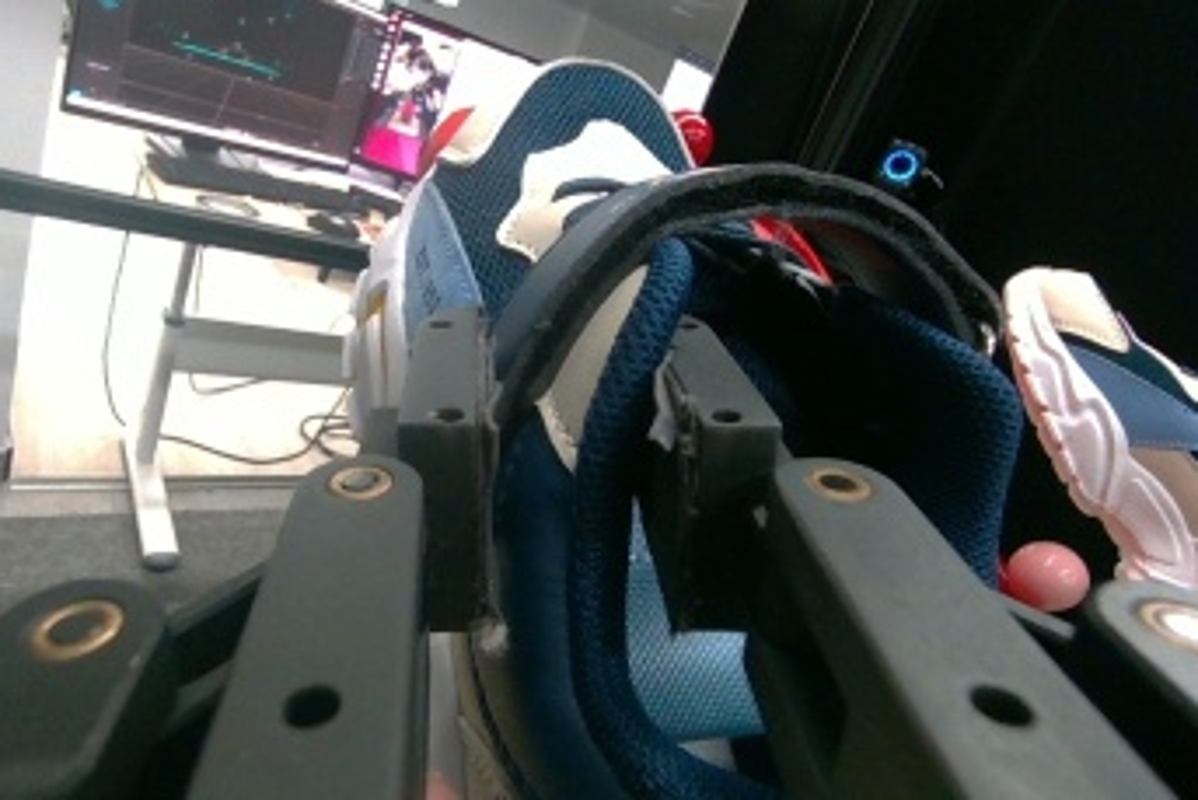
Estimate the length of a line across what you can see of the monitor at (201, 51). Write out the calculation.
True span: about 58.6 cm
Edges: (74, 32), (371, 77)
Span in the image = sqrt((371 - 74)^2 + (77 - 32)^2) = 300 px
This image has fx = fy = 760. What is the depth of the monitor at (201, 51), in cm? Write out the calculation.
Depth = focal length * true span / span in the image = 760 * 58.6 / 300 = 148.5 cm
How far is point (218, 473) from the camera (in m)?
1.885
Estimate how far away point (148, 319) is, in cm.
172.9
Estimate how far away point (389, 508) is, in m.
0.073
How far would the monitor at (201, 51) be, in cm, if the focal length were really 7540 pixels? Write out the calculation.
Depth = focal length * true span / span in the image = 7540 * 58.6 / 300 = 1472.8 cm
